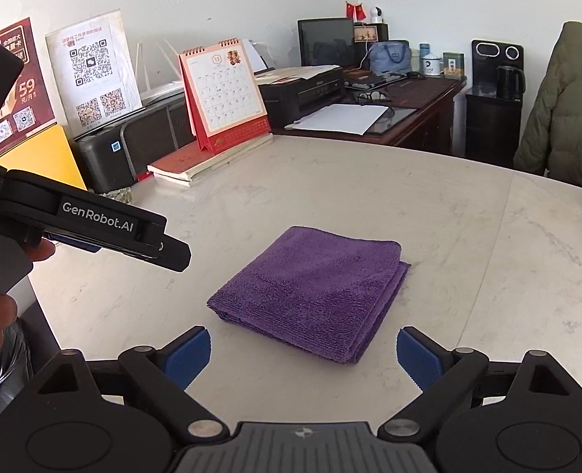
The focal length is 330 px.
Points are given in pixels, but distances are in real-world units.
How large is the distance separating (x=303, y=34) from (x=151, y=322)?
1.425 meters

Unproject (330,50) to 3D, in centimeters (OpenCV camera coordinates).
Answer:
(19.7, -96.3, 154.4)

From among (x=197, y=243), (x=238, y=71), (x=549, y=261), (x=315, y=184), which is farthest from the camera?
(x=238, y=71)

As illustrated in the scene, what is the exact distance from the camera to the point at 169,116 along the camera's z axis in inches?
30.86

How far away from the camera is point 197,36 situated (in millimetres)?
1075

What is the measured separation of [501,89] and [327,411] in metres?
1.838

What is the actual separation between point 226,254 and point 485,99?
1.621m

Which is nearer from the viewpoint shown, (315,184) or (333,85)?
(315,184)

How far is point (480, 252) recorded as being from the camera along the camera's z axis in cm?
36.6

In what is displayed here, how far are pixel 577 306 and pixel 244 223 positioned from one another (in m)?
0.470

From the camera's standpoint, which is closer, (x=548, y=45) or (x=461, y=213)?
(x=461, y=213)

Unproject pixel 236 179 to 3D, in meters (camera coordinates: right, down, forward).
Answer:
(-0.110, -0.116, 0.672)

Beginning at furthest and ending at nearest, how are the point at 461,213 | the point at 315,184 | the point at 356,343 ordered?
the point at 315,184 → the point at 461,213 → the point at 356,343

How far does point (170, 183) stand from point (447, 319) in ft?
2.128

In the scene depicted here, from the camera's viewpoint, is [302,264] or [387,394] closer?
[387,394]

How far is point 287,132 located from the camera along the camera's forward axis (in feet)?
3.115

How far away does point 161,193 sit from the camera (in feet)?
2.279

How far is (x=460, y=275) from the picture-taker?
34.2 centimetres

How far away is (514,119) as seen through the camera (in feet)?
4.443

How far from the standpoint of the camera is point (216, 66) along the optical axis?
26.94 inches

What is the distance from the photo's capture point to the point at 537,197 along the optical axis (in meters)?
0.441

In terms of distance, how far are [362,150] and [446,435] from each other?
686 millimetres

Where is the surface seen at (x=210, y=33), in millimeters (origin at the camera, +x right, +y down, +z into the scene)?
(-319, -792, 1118)
